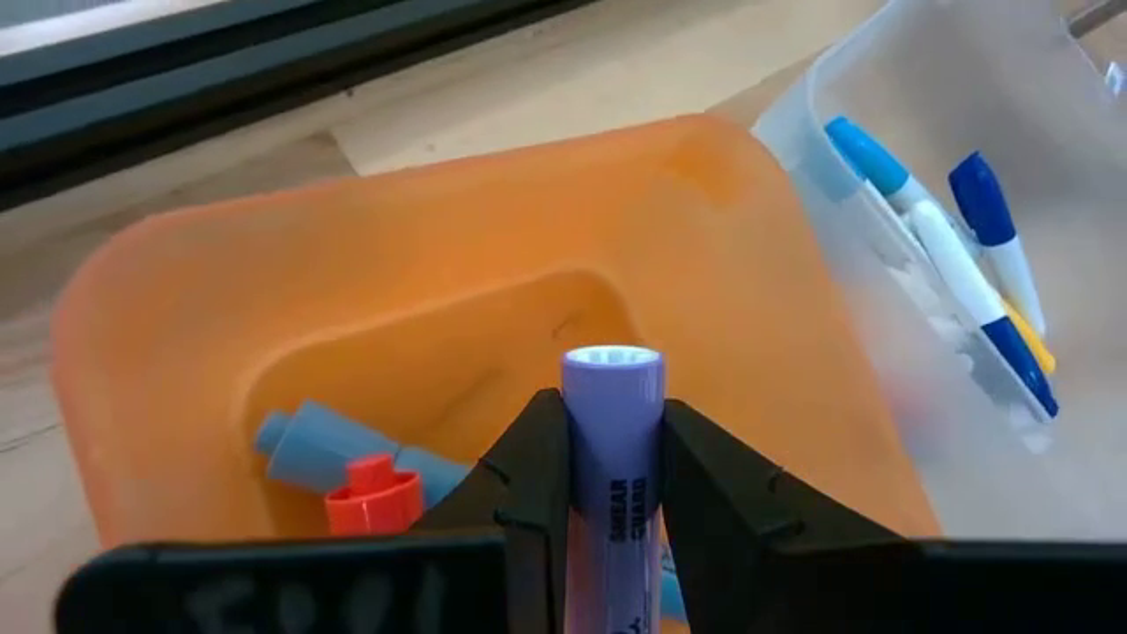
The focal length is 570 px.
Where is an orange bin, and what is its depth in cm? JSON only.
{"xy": [390, 296], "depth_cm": 14.7}
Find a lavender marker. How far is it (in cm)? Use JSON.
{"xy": [611, 372], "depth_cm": 9.0}
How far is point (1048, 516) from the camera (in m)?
0.217
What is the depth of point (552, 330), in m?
0.165
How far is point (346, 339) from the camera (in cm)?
14.3
